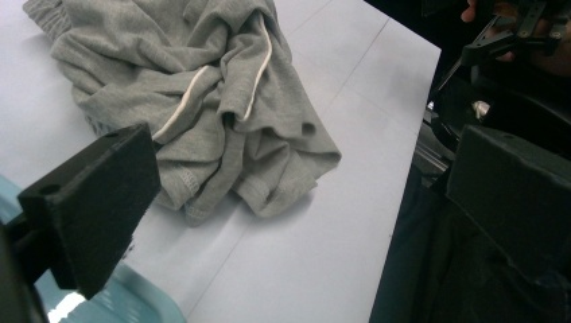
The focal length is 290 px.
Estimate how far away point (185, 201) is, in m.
0.179
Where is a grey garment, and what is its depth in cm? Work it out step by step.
Position in the image: (175, 63)
Edges: (115, 128), (282, 35)
Size in pixels = √((282 - 115)² + (128 - 35)²) = 191 px
Real size ≈ 13.2 cm
Depth = focal length · real size / size in pixels = 290 · 13.2 / 191 = 20.0 cm
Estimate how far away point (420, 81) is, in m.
0.423
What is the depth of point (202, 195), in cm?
18.6
